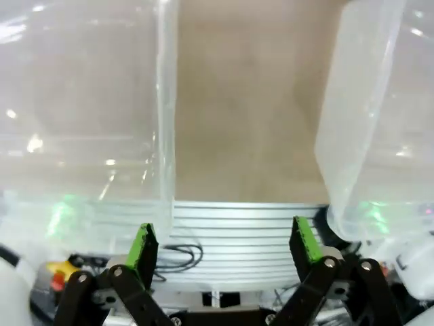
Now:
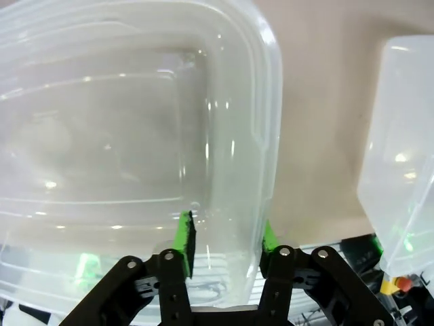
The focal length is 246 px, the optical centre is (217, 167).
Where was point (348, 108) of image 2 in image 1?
[305, 63]
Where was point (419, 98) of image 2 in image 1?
[389, 66]
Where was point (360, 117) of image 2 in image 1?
[318, 74]
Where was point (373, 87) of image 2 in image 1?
[333, 45]
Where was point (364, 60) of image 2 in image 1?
[324, 17]
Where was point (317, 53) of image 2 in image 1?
[272, 7]
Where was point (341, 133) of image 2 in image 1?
[297, 87]
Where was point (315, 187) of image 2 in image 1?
[269, 141]
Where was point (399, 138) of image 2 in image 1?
[364, 104]
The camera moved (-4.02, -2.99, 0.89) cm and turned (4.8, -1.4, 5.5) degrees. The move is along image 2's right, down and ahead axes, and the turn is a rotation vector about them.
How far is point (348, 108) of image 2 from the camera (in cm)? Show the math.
In image 1: (305, 63)
Lens distortion: too large to triangulate
Estimated depth ~ 18.4 cm
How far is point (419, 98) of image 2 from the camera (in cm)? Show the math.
In image 1: (389, 66)
Lens distortion: too large to triangulate
Estimated depth ~ 18.1 cm
